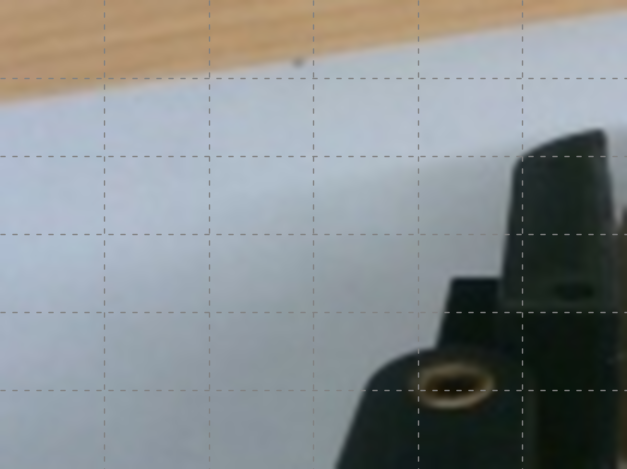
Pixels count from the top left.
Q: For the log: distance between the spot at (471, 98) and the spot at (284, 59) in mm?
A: 60
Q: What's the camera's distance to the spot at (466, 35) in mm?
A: 245
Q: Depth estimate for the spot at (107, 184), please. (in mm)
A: 237
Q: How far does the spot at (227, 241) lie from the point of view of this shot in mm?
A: 225
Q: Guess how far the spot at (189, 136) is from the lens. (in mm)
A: 240
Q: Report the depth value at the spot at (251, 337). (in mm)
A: 212
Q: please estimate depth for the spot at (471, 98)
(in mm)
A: 235
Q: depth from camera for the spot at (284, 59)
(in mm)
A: 275
